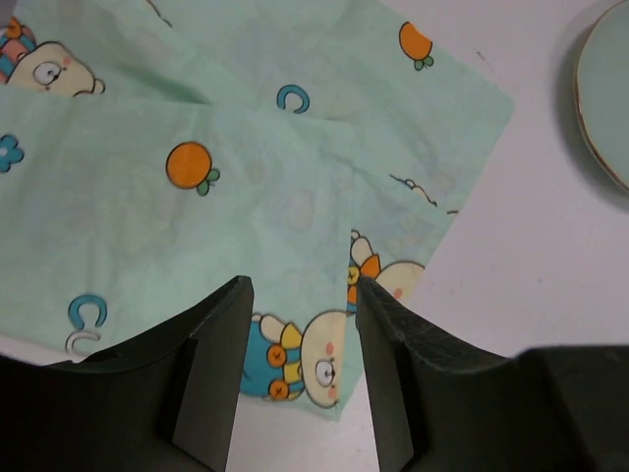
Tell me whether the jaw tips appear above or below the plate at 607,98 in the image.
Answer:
Below
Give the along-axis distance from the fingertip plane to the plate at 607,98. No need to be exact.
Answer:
Approximately 24 cm
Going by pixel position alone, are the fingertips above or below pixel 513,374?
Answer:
Above
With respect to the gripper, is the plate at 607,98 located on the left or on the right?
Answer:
Right
